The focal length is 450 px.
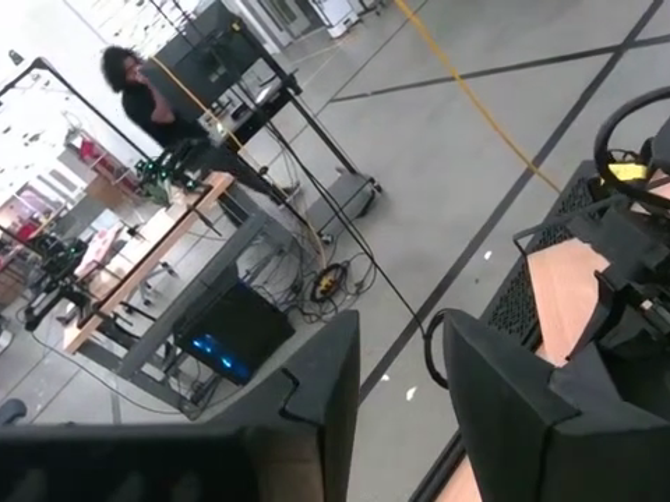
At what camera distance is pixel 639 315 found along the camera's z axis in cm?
31.8

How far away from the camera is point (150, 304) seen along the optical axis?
10.029 feet

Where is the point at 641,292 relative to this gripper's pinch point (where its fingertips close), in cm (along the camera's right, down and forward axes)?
(21.5, 1.1, 21.7)

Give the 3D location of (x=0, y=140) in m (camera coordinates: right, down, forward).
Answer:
(-1.907, -0.635, 2.692)

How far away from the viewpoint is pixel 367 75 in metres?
4.874

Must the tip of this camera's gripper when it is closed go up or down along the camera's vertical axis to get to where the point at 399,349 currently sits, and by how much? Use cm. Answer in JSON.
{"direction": "down", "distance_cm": 42.1}

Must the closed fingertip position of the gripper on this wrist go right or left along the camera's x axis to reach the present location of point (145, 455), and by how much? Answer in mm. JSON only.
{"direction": "left", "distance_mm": 32}

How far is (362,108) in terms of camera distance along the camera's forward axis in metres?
4.363

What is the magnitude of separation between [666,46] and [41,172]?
11.549 ft

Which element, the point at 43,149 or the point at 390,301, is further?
the point at 43,149

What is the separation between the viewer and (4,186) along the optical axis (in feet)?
8.934

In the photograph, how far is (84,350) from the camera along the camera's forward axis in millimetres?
2451

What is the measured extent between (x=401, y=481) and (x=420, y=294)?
86.0 centimetres

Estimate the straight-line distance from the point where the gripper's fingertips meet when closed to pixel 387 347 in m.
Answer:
2.019

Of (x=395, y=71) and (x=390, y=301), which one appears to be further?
(x=395, y=71)

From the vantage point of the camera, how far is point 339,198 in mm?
3074

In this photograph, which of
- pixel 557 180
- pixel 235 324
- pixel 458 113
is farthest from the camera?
pixel 458 113

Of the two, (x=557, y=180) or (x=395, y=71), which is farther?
(x=395, y=71)

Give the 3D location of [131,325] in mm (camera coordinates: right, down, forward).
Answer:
(-1267, 468, 2901)

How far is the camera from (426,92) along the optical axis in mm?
3695

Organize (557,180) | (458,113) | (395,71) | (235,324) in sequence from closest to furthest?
(557,180), (235,324), (458,113), (395,71)

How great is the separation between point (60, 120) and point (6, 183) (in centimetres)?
47.6

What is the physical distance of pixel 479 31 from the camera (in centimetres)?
378.9

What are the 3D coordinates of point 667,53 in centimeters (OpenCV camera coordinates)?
(164.0, -97.5, 211.2)

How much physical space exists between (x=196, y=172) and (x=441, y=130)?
1.655m

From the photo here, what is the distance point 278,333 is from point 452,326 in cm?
262.0
